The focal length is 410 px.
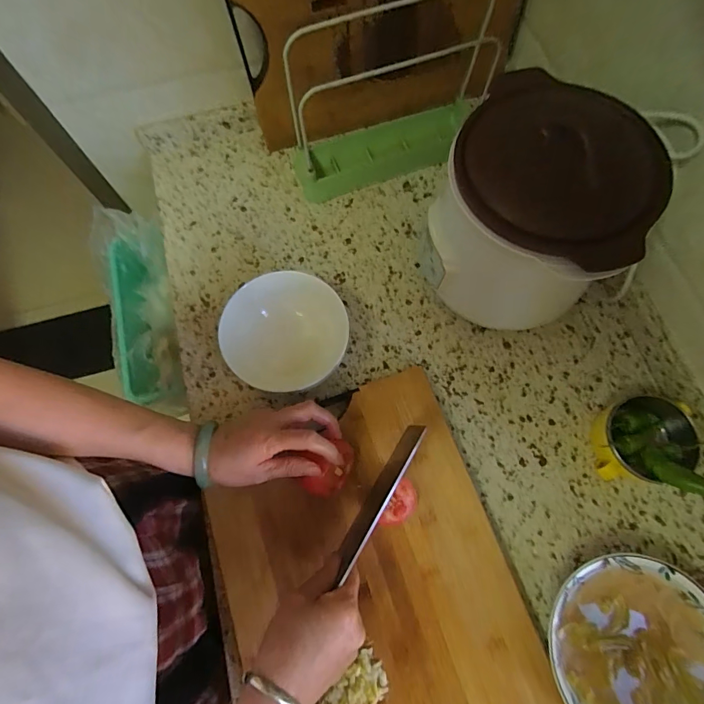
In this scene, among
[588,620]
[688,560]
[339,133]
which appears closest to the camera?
[588,620]

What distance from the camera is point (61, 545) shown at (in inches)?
9.64

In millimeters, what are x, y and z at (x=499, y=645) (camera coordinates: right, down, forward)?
(146, 291, 402)

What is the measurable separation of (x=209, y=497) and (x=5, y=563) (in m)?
0.275

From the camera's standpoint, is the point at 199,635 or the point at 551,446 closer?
the point at 199,635

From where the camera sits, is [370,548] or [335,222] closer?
[370,548]

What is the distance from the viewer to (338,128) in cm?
64.7

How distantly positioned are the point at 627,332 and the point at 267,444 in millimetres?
478

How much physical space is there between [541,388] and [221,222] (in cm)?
50.7

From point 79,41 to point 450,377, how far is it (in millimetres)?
619

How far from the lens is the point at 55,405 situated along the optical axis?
34.7 cm

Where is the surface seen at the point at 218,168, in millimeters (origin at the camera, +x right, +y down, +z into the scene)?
(-210, -289, 637)

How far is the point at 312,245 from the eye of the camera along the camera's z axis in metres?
0.594

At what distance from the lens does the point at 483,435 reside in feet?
1.640

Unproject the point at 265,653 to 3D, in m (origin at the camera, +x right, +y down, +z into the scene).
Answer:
(-0.065, 0.226, 0.304)

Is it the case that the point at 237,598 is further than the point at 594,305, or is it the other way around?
the point at 594,305

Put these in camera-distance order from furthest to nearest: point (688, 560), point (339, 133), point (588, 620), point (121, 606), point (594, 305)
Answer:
point (339, 133) → point (594, 305) → point (688, 560) → point (588, 620) → point (121, 606)

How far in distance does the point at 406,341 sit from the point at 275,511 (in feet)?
0.872

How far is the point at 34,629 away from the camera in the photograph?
0.201 m

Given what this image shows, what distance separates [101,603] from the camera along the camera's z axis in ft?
0.836

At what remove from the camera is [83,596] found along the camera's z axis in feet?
0.798

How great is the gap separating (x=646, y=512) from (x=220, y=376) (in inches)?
21.13

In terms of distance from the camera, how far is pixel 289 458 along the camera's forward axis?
15.91 inches
